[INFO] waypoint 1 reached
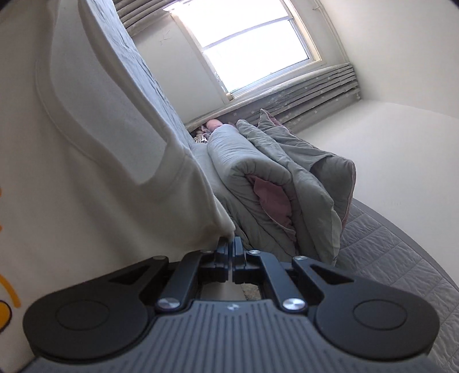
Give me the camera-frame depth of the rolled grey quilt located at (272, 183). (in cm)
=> Roughly 45.0 centimeters.
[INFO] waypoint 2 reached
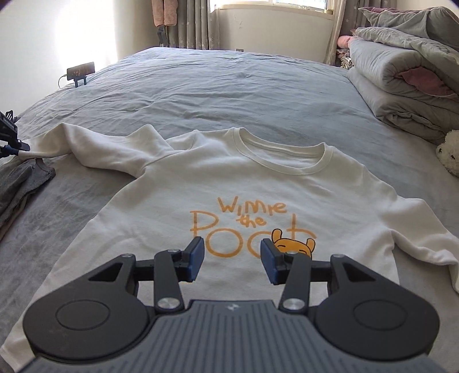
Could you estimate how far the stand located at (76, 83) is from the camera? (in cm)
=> It's roughly 79.8 centimeters from the lens.
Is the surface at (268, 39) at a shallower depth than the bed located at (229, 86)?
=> nope
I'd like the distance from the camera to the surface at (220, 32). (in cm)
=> Close to 201.8 centimeters.
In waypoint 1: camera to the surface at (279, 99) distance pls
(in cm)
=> Roughly 209.6 centimeters.
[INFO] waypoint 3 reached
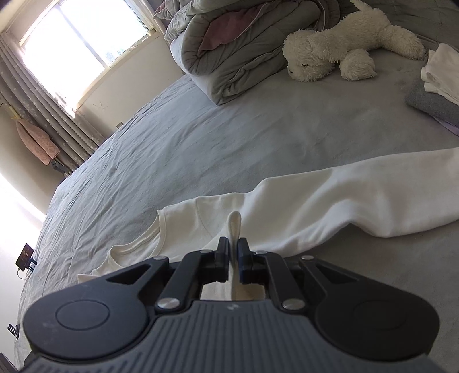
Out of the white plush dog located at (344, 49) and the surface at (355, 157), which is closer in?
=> The surface at (355, 157) is in front.
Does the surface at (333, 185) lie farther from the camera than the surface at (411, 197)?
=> yep
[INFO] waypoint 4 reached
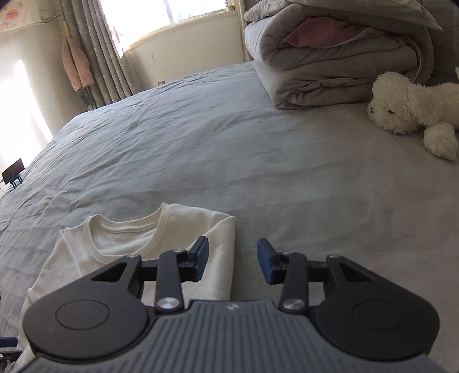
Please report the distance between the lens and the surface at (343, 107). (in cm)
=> Estimated at 40.0 centimeters.
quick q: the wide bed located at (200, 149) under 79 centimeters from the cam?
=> yep
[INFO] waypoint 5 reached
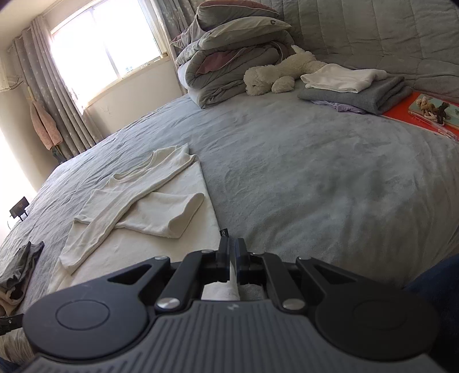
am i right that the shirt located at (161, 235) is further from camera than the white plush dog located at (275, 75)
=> nope
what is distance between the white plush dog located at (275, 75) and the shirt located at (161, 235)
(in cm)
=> I'd say 64.9 centimeters.
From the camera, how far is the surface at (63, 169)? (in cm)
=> Roughly 138.6 centimeters from the viewpoint.
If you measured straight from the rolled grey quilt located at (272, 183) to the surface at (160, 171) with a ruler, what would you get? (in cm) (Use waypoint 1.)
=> Looks like 34.5 centimeters.
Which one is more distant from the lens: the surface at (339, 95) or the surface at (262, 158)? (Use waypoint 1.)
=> Probably the surface at (339, 95).
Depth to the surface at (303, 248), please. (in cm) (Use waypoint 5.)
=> Roughly 19.1 centimeters from the viewpoint.
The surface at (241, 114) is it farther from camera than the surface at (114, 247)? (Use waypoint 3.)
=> yep
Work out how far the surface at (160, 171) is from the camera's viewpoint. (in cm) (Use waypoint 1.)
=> It's about 13.3 centimeters away.
